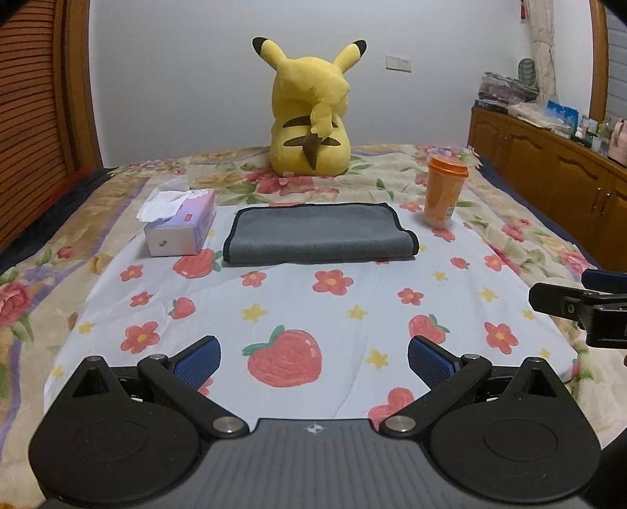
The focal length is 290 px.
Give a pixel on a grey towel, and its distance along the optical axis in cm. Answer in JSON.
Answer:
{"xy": [319, 234], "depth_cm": 47.0}

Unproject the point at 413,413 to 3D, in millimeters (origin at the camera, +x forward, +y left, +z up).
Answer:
(63, -24, -35)

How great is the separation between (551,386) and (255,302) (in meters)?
0.333

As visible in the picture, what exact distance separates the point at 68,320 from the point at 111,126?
176.8 centimetres

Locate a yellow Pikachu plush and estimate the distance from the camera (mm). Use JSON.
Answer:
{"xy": [312, 114], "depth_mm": 676}

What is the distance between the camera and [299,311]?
351 millimetres

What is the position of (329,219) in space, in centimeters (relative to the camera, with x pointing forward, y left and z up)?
(52.9, -2.3, 9.5)

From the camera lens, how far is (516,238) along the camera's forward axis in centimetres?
57.2

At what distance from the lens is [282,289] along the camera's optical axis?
381 millimetres

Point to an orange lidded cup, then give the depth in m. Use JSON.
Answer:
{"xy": [445, 192], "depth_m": 0.496}

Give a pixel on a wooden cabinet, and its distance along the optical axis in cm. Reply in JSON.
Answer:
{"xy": [557, 165], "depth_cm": 100.7}

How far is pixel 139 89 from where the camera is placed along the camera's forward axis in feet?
4.231

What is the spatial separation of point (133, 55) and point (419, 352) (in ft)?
6.739

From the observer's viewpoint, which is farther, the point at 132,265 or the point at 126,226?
the point at 126,226

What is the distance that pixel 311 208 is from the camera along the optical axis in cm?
56.5

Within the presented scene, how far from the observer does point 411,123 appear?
168.2 centimetres

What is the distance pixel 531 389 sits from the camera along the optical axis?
7.4cm

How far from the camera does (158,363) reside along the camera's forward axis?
87 mm

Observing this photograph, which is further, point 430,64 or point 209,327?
point 430,64

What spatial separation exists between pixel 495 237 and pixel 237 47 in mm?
1649

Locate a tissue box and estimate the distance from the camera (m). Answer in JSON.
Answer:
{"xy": [180, 229], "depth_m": 0.411}

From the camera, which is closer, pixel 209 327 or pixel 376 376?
pixel 376 376
